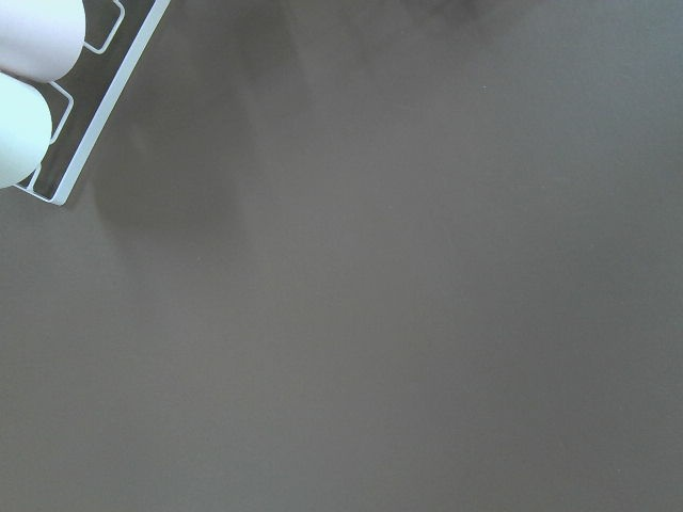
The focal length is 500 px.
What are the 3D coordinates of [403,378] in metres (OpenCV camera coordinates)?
(0.046, 0.088, 0.366)

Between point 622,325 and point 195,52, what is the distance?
0.394m

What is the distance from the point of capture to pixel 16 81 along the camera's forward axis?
314 mm

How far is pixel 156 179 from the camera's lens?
1.333 ft

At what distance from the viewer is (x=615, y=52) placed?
14.68 inches

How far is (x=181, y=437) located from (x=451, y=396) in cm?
20.7

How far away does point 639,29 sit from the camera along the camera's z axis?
0.373 m

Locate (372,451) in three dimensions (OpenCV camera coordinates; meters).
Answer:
(0.023, 0.141, 0.363)

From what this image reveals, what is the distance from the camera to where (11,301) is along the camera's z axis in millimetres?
410

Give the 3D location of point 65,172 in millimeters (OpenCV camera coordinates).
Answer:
(-228, -72, 409)

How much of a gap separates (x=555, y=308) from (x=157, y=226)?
0.313 meters

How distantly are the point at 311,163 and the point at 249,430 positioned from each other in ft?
0.691

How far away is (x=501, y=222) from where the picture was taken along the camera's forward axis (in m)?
0.370

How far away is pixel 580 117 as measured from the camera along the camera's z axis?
37.1 centimetres

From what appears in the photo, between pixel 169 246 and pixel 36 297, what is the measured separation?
120mm

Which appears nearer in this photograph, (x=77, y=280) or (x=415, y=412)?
(x=415, y=412)

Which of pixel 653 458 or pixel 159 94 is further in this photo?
pixel 159 94

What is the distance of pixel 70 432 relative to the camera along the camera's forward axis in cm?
39.2

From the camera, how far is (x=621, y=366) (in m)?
0.349

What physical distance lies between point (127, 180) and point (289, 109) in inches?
5.76

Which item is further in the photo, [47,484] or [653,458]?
[47,484]
